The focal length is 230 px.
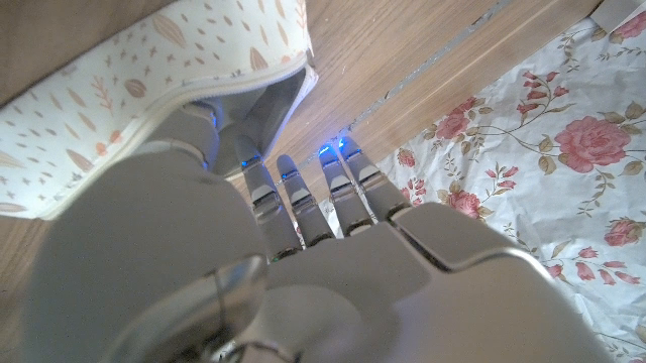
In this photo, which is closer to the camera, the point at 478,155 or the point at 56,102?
the point at 56,102

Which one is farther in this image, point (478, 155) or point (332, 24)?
point (478, 155)

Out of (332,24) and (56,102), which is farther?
(332,24)

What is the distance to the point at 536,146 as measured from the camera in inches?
15.56

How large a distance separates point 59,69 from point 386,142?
426mm

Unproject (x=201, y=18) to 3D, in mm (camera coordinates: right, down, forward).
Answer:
(-55, -74, 107)

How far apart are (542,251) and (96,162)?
56.9cm

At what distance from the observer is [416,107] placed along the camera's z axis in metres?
0.371

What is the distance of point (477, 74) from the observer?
0.379m

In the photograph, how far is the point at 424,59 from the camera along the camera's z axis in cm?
25.8

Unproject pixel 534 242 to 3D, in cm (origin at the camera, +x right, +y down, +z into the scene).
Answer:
(37.2, 8.8, 38.8)

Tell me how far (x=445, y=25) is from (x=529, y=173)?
326mm

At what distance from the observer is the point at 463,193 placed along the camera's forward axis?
0.448 m

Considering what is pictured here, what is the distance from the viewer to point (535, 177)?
39.2 cm

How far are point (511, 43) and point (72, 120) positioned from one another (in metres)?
0.497

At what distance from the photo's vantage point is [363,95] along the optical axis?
0.851 feet

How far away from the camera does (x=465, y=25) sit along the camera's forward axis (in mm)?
240
